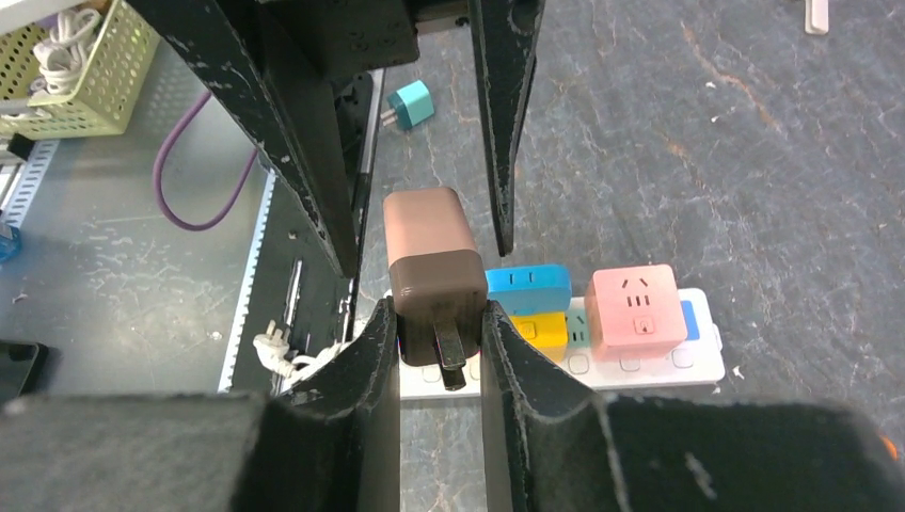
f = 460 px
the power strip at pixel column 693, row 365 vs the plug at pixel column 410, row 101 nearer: The power strip.
